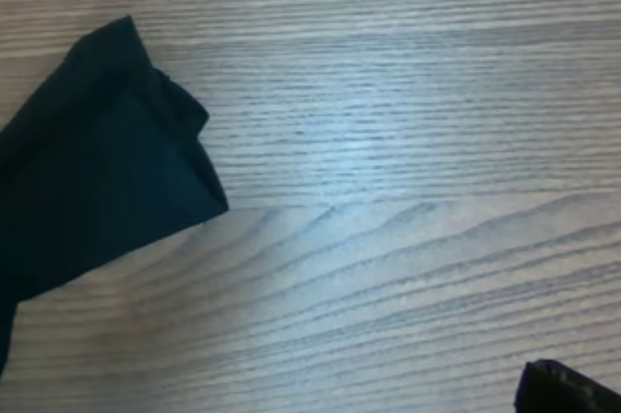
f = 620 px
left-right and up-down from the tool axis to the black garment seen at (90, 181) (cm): left 6.0 and down 5.8
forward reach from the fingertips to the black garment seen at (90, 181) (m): 0.176
